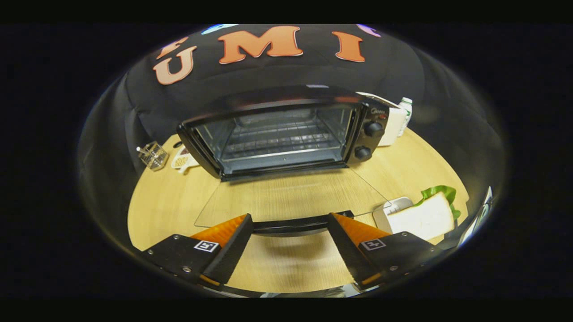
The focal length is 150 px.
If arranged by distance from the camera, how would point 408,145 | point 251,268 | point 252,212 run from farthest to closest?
point 408,145 > point 252,212 > point 251,268

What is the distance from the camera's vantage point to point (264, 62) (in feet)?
1.364

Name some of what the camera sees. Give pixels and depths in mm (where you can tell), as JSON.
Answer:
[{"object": "sandwich", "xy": [424, 218]}, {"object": "door handle", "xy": [291, 223]}, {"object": "toaster oven", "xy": [286, 131], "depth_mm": 391}]

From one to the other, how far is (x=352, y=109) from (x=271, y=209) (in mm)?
250

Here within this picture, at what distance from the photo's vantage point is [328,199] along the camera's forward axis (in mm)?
282

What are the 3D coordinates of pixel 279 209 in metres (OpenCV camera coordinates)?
(-0.022, 0.095, 0.273)

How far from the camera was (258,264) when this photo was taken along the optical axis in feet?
0.632

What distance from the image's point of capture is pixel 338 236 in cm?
11.8

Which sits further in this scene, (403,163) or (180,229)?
(403,163)

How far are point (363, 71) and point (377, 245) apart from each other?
733 mm

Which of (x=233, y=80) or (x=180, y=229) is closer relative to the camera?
(x=180, y=229)

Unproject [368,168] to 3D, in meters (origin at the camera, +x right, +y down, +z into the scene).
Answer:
(0.194, 0.004, 0.331)

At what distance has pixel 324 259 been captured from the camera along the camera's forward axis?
0.196 m

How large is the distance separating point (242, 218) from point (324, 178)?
0.222m

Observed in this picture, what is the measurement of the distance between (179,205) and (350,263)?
0.390 m

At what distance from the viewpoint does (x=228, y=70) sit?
0.421 meters

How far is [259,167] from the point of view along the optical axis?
1.034 ft

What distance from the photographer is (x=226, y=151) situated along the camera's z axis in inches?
12.57
